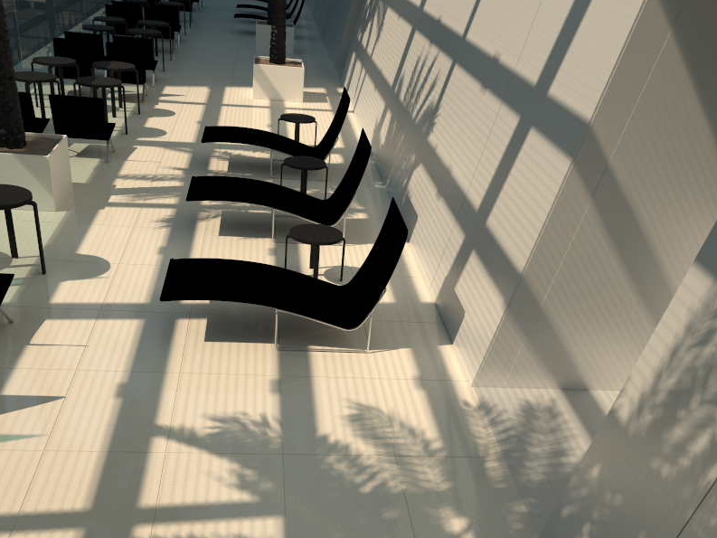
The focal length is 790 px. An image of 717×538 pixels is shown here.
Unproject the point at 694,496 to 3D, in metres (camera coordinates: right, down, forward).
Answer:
(1.60, 1.07, 3.60)

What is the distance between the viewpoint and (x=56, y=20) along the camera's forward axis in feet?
56.4

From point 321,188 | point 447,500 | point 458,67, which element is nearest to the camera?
point 447,500

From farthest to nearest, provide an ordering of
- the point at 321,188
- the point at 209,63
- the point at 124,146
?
the point at 209,63 → the point at 124,146 → the point at 321,188

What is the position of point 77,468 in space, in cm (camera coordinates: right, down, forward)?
(-189, 133, 516)

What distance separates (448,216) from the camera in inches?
337

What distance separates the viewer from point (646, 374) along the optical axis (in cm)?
429

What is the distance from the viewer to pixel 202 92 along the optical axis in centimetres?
1682

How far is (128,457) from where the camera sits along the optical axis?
5.33 metres

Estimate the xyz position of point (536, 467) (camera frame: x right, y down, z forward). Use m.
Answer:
(1.32, 1.44, 5.65)

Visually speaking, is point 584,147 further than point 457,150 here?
No

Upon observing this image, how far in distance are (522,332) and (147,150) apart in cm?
787

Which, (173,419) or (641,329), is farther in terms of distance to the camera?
(641,329)

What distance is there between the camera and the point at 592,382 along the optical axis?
6.78 meters

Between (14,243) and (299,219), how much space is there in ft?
11.3

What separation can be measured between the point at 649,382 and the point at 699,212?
8.24 feet

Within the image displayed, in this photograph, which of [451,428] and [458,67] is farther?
[458,67]

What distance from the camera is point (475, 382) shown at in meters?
6.66

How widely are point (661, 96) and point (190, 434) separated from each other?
414cm

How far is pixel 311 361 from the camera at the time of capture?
6.85 metres

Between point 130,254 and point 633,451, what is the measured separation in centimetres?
611

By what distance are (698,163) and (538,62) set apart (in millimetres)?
1776

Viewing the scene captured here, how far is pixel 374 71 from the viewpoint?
49.9ft
